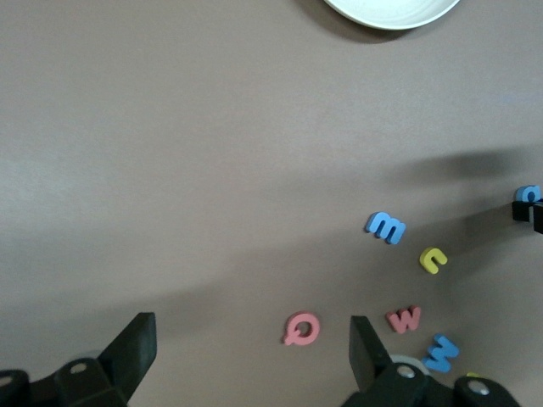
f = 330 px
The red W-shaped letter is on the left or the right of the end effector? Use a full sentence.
In this image, the red W-shaped letter sits on the gripper's right.
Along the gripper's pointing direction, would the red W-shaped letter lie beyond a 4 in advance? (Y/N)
Y
